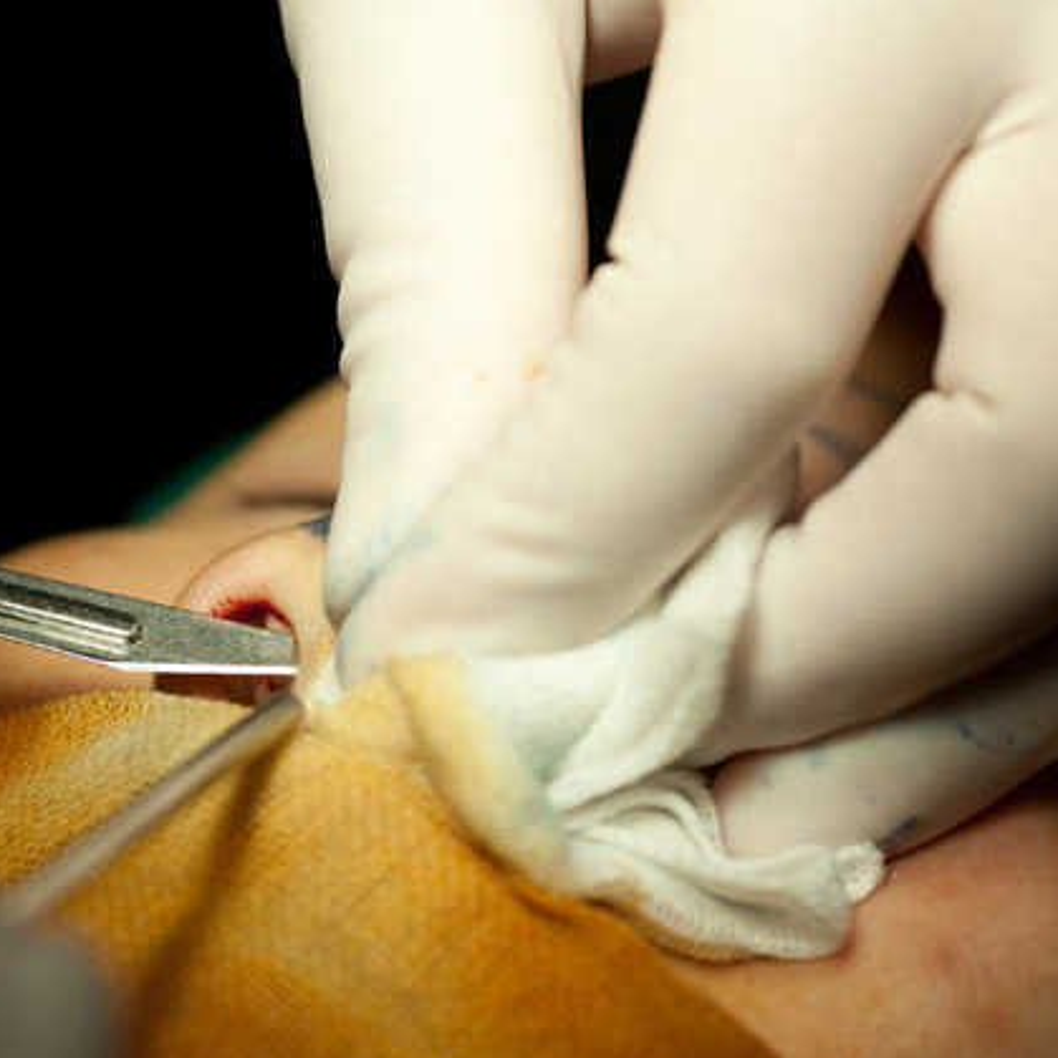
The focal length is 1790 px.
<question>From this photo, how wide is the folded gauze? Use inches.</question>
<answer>1.5 in</answer>
